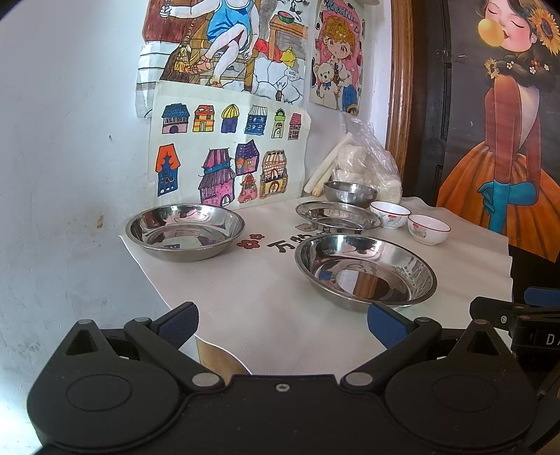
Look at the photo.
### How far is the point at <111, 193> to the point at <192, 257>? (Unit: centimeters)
17.3 centimetres.

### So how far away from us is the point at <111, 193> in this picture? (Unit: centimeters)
32.2 centimetres.

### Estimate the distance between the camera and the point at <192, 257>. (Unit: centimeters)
29.7 centimetres.

